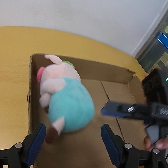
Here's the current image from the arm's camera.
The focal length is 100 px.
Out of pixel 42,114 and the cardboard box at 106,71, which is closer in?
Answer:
pixel 42,114
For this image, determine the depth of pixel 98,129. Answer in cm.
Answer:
25.0 cm
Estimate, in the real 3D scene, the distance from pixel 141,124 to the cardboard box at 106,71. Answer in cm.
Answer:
25.1 cm
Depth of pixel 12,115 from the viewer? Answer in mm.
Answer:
181 mm
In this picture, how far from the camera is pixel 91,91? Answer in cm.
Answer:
33.3 cm
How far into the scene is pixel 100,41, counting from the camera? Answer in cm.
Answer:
81.0 cm
